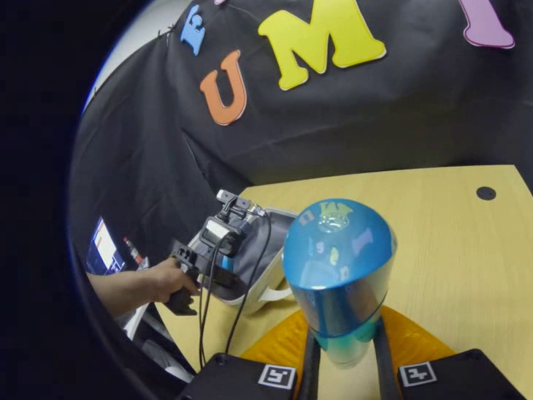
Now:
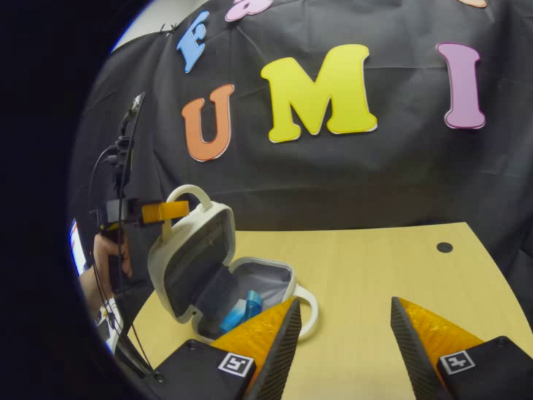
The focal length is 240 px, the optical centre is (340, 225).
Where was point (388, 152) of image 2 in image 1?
[406, 78]
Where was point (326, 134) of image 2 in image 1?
[334, 70]
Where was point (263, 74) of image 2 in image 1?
[260, 31]
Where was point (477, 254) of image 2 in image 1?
[522, 204]
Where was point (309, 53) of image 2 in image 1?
[298, 1]
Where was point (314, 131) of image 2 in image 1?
[321, 69]
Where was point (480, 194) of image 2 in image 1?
[526, 129]
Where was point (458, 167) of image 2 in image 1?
[494, 96]
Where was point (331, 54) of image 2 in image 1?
out of view
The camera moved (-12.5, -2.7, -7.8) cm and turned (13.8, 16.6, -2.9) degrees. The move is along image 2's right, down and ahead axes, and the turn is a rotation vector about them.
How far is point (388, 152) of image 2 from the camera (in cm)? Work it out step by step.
Same point in image 1: (406, 78)
Lens distortion: too large to triangulate
Depth ≈ 71.6 cm
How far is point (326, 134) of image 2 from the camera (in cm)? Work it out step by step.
Same point in image 1: (334, 70)
Lens distortion: too large to triangulate
Depth ≈ 72.5 cm
